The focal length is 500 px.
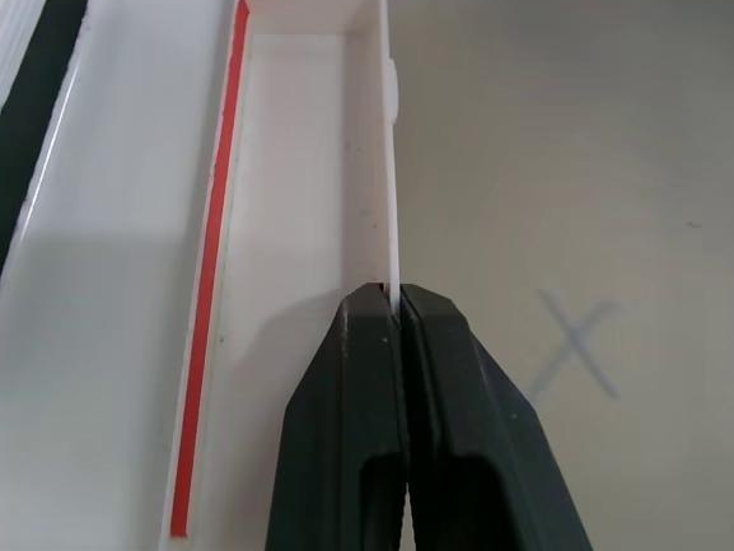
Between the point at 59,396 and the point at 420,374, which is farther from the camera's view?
the point at 59,396

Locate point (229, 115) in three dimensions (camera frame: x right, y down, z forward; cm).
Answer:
(-3.5, -4.1, 12.6)

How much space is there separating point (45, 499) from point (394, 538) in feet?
0.222

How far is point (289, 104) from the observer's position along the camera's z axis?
13.1 centimetres

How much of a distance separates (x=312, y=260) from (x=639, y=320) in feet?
0.246

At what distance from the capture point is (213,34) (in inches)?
5.28

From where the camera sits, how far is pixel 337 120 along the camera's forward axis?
13.0 centimetres

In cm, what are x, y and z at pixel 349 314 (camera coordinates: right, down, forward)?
(-0.3, 0.6, 7.9)

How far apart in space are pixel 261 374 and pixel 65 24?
104mm

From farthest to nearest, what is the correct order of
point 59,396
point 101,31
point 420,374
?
point 101,31, point 59,396, point 420,374

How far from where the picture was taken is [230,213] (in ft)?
0.378

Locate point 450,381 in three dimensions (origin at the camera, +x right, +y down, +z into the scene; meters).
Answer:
(0.011, 0.014, 0.068)

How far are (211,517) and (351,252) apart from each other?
59 mm

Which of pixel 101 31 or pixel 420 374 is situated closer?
pixel 420 374

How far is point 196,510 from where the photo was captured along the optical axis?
0.089 metres

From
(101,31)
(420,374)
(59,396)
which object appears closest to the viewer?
(420,374)

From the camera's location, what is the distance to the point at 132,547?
0.085 meters

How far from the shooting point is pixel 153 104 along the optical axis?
0.409 feet

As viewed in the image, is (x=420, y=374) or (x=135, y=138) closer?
(x=420, y=374)

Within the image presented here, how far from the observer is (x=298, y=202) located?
0.391 ft

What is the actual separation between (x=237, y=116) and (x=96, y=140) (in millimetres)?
35

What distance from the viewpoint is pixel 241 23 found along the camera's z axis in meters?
0.133

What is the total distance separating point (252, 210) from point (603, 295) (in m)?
0.083
